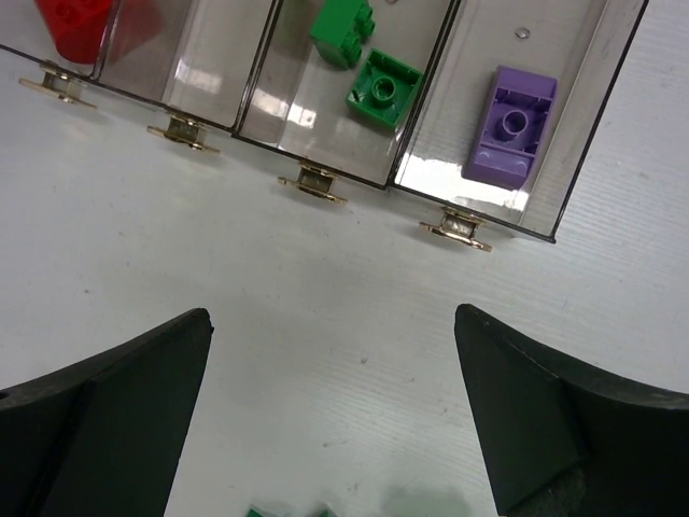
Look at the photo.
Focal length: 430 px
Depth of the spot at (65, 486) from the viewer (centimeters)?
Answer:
About 7.4 centimeters.
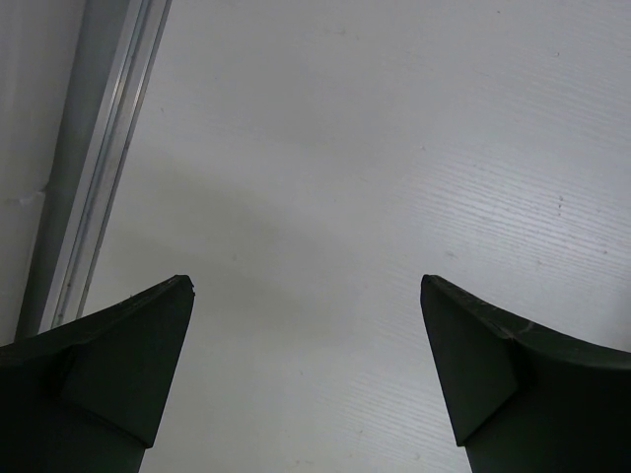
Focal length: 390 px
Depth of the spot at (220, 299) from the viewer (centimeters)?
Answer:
About 29.0 centimeters.
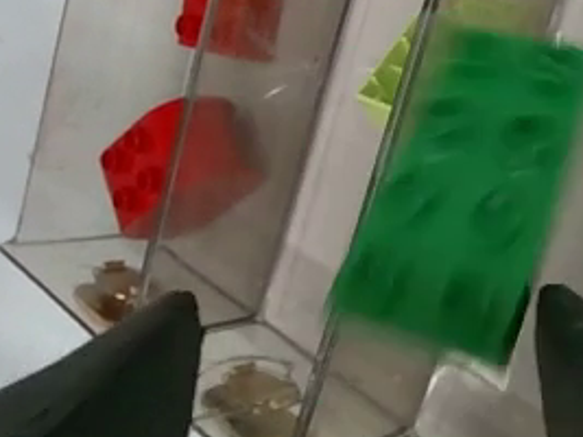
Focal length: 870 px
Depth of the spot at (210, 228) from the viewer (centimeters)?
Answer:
About 30.2 centimeters.
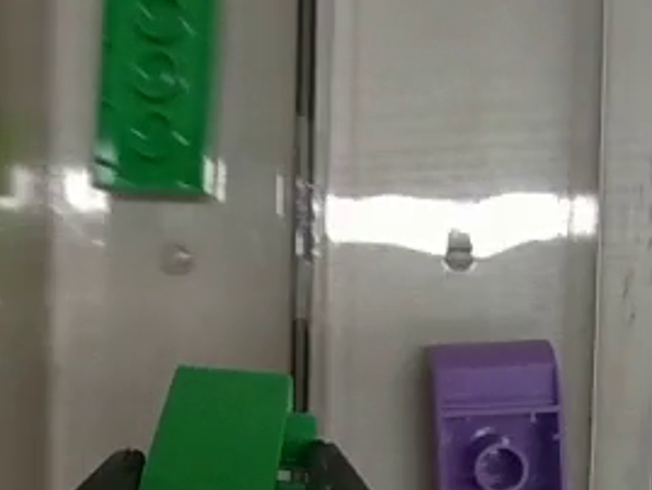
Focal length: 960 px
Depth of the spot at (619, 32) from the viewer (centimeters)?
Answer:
About 26.9 centimeters.
